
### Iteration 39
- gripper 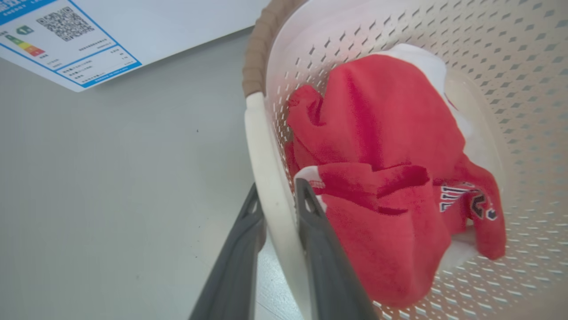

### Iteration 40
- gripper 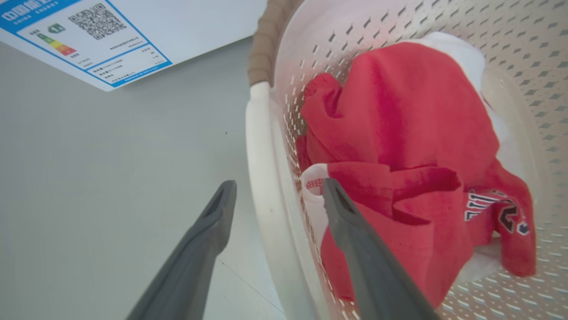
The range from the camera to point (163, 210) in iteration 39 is 22.2 cm.
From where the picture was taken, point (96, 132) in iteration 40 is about 23.6 cm away.
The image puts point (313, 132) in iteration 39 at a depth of 14.0 cm.
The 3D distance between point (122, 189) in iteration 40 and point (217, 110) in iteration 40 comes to 14.0 cm.
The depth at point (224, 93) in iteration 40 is 22.8 cm.
